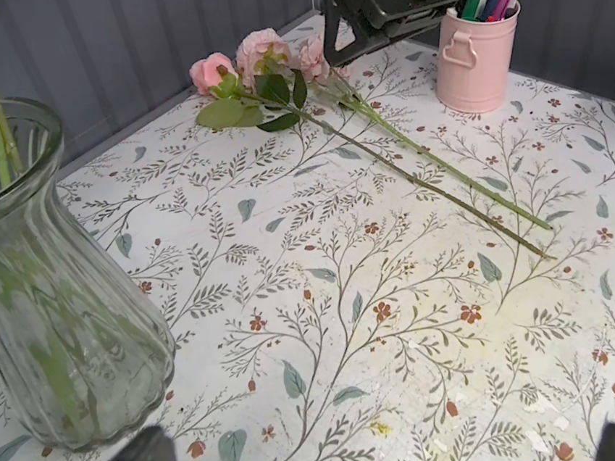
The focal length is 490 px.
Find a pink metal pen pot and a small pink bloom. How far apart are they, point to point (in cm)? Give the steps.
Pink metal pen pot: pixel (474, 50), depth: about 56.4 cm
Small pink bloom: pixel (213, 68), depth: about 59.4 cm
Difference in the image plane: about 31.2 cm
Depth difference = 59.4 - 56.4 = 3.0 cm
Total distance = sqrt(difference in the image plane^2 + depth difference^2) = sqrt(31.2^2 + 3.0^2) = 31.3 cm
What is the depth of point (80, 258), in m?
0.281
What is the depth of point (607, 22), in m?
0.655
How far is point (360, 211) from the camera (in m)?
0.499
